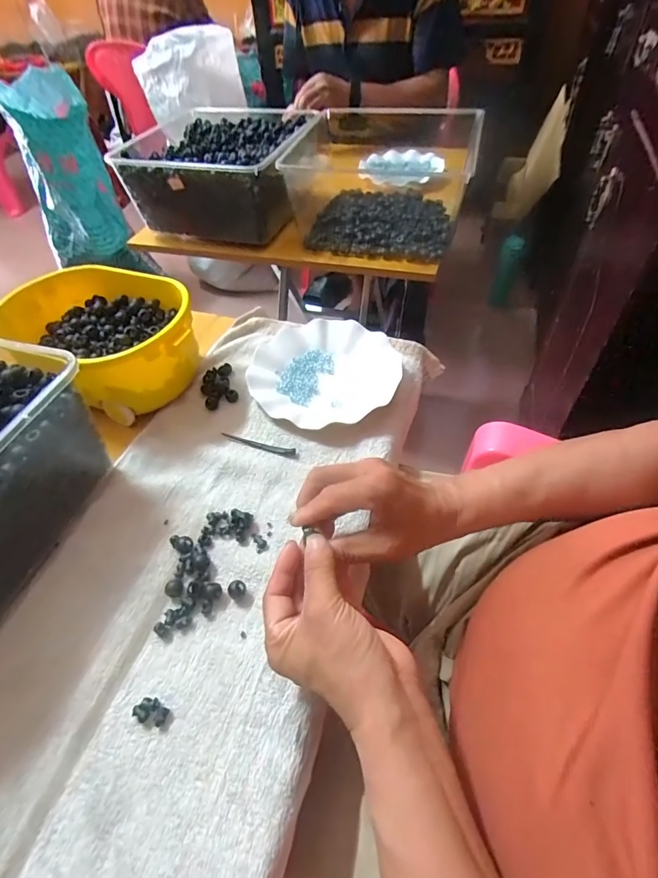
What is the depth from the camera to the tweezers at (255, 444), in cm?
48.1
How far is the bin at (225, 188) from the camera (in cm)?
83.2
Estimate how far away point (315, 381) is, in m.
0.529
